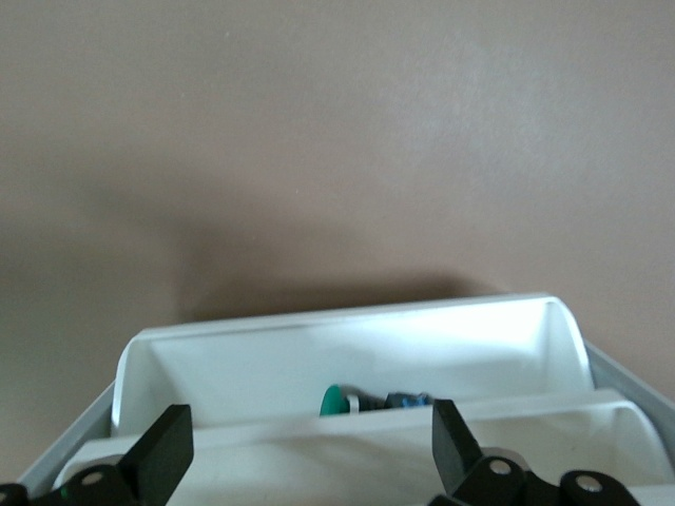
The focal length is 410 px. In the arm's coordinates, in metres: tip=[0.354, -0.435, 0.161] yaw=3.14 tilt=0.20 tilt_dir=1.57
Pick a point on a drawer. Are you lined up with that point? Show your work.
Drawer: pixel (348, 364)
Going straight down, the gripper lands at: (322, 327)
Error right in the picture ≈ 0.014 m
Error up in the picture ≈ -0.024 m
Picture right, in the arm's axes = (cos(yaw), sin(yaw)) = (cos(3.14), sin(3.14)) = (-1.000, 0.002)
Picture up, in the arm's axes = (-sin(yaw), cos(yaw)) = (-0.002, -1.000)
Move = error right × picture right + error up × picture up = 0.014 × (-1.000, 0.002) + (-0.024) × (-0.002, -1.000) = (-0.014, 0.024) m
Goal = tip + move = (0.354, -0.435) + (-0.014, 0.024) = (0.340, -0.411) m
Length of the move = √((-0.014)² + 0.024²) = 0.028 m
Lined up (within 0.02 m)? 0.028 ≥ 0.02, so no
